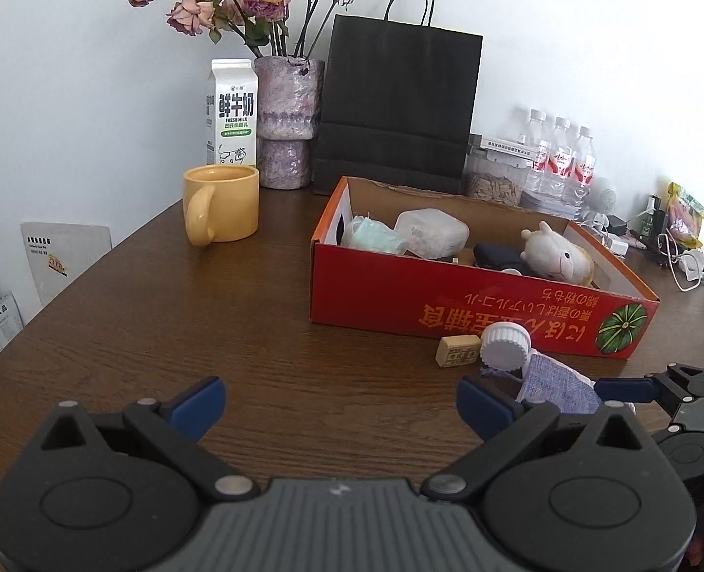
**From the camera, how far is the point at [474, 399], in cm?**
11.7 cm, roughly.

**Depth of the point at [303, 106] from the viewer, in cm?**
About 55.5 cm.

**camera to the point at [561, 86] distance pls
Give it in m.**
The camera is 0.589 m from the point at [561, 86].

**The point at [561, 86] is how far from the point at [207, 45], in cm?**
Roughly 74.3 cm.

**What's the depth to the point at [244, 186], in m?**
Around 0.395 m.

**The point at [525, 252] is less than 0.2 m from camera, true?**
No.

